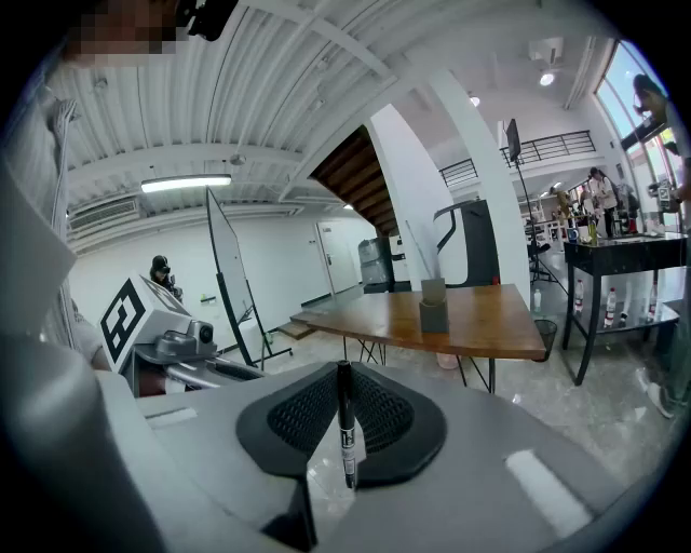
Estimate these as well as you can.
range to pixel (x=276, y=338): 2.81 meters
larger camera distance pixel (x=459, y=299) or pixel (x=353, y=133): pixel (x=353, y=133)
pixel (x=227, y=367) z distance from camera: 0.12 meters
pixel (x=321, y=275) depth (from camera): 4.11 meters
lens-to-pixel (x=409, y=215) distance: 1.51 meters
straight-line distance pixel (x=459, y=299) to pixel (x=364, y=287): 2.47 meters
